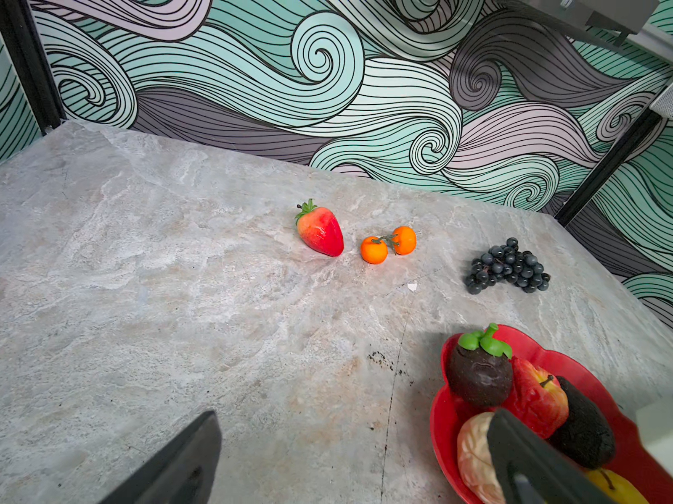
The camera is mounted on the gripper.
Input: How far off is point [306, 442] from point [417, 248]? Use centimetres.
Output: 34.5
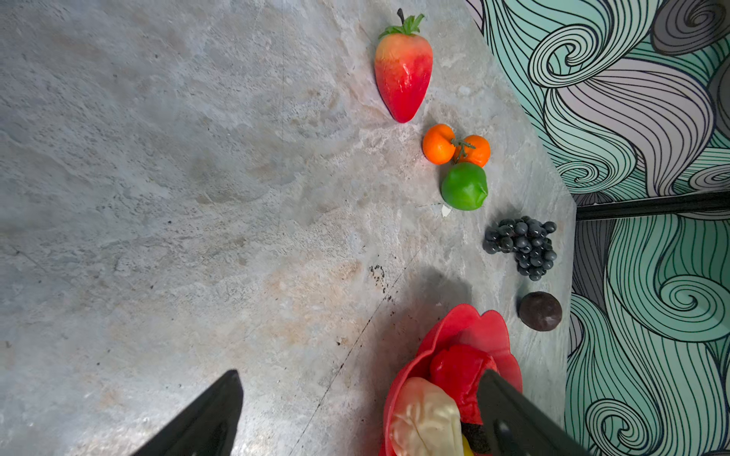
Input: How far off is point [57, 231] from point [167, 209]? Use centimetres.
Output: 4.6
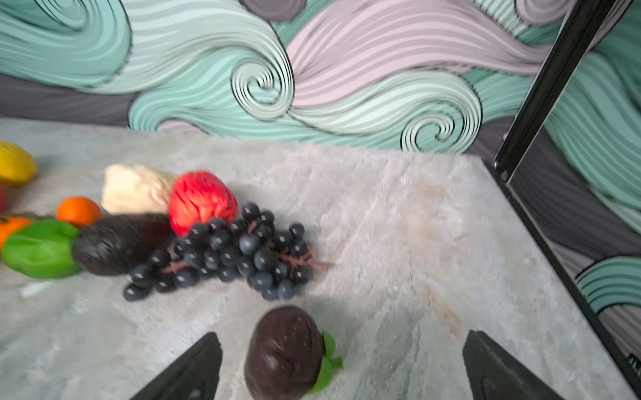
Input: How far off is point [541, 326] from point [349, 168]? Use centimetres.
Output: 30.8
